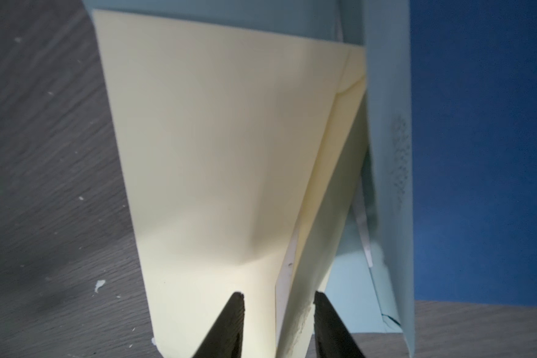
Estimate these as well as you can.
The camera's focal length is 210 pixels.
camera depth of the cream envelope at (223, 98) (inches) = 3.2
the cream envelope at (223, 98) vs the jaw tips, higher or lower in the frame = higher
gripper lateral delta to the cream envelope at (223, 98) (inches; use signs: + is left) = +0.9
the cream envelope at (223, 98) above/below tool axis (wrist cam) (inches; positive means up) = +3.2
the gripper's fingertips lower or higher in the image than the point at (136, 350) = higher
